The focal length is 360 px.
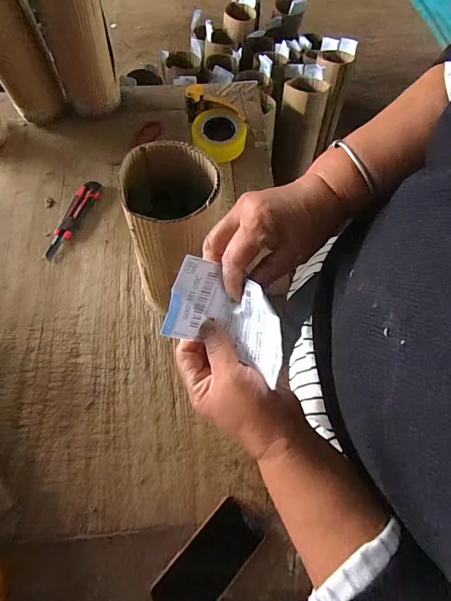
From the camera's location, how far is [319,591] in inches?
10.75

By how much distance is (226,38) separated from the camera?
1.172 meters

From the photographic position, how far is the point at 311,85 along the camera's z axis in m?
1.041

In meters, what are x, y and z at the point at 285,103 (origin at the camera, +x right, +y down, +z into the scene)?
(0.183, -0.601, 1.025)

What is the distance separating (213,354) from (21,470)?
1.485ft

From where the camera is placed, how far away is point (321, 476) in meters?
0.283

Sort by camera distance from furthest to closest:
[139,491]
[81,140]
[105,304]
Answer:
1. [81,140]
2. [105,304]
3. [139,491]

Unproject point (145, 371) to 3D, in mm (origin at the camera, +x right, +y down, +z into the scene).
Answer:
(-139, 117, 634)

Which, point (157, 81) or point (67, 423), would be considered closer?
point (67, 423)

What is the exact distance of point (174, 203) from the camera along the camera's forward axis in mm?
472

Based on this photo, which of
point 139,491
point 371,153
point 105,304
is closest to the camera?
point 371,153

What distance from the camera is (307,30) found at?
7.035ft

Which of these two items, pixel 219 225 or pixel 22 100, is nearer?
pixel 219 225

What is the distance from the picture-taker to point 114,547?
566 millimetres

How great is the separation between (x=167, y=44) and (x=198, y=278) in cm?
189.3

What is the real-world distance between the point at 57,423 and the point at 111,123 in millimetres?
616

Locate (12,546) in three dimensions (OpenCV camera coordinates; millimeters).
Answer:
(-297, 336, 541)

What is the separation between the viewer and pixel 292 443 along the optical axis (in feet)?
0.952

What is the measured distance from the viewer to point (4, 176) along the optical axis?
70.6cm

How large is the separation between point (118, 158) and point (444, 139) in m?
0.661

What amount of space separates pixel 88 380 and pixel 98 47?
1.999 feet

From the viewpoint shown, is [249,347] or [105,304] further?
[105,304]

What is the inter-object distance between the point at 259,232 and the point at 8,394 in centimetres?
54.5
